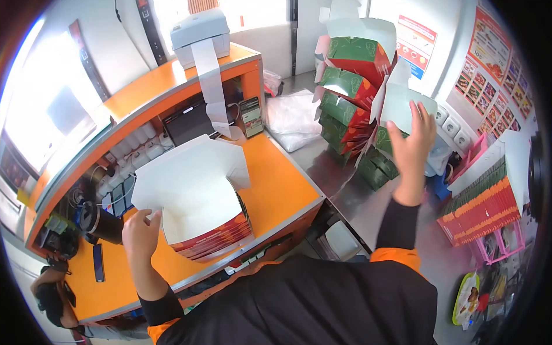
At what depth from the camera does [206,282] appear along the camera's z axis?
3.628ft

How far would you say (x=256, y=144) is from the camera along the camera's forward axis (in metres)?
0.693

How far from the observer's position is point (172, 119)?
0.571 meters

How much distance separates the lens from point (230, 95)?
762 millimetres

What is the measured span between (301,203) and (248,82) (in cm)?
45.8

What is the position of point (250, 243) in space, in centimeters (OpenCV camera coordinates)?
(-7.0, 20.0, 47.1)

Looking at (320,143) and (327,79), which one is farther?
(320,143)

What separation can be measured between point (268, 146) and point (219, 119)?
244 millimetres

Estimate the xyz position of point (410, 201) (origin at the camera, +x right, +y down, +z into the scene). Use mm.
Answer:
(248, 51, 257)

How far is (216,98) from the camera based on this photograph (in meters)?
0.481

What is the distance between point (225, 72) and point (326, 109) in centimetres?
30.7

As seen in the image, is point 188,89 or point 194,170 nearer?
point 194,170

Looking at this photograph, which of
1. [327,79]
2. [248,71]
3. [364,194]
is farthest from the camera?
[364,194]

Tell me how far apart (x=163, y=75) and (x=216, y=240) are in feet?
2.206

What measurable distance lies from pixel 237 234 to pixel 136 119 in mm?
416

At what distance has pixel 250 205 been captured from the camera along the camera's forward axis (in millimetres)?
540

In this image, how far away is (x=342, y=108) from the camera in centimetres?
42.2

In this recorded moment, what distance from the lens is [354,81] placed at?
0.338 metres

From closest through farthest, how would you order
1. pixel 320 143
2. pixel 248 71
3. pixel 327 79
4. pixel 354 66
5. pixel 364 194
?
1. pixel 354 66
2. pixel 327 79
3. pixel 248 71
4. pixel 364 194
5. pixel 320 143

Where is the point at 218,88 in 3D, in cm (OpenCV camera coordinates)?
(-16.4, -24.5, 46.2)

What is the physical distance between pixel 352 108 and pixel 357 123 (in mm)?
53

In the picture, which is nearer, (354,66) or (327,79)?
(354,66)

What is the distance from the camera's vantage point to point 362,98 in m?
0.358
